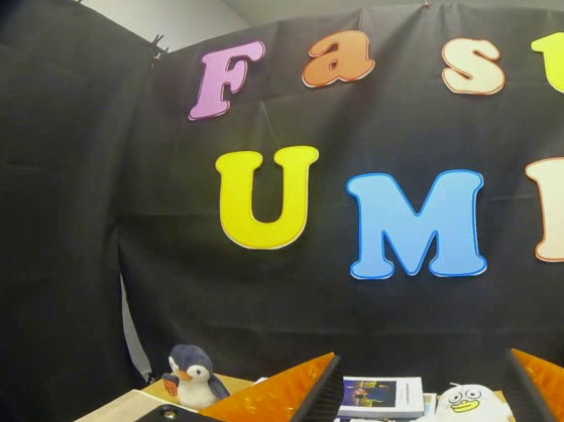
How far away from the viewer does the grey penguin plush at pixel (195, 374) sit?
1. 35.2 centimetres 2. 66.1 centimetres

2

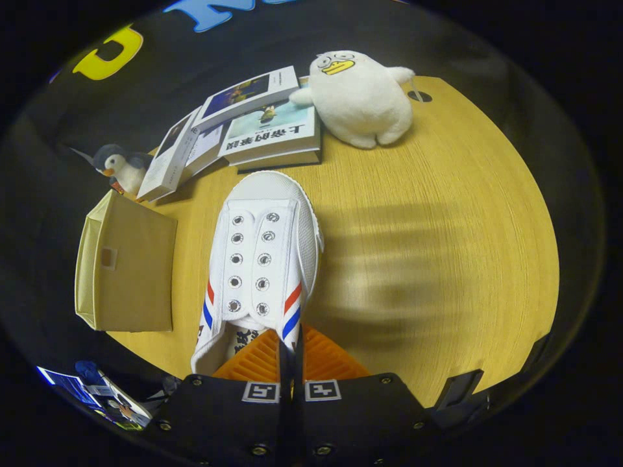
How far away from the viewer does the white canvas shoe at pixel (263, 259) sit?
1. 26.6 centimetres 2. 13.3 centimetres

2

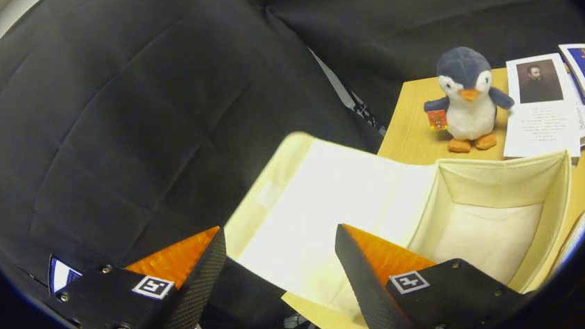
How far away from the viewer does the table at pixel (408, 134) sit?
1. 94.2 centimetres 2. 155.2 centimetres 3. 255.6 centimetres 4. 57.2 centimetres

4

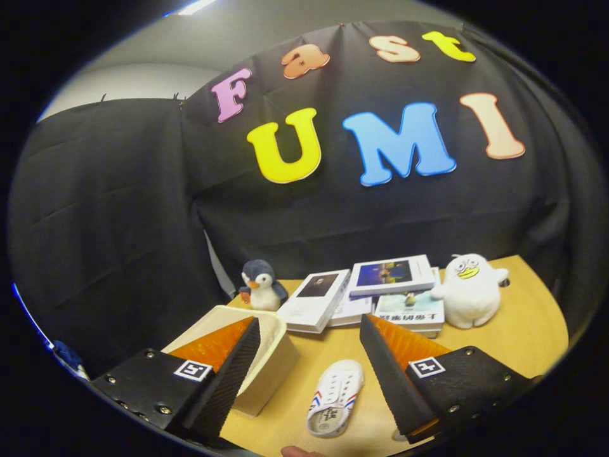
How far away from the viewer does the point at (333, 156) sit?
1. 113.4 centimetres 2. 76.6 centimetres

2

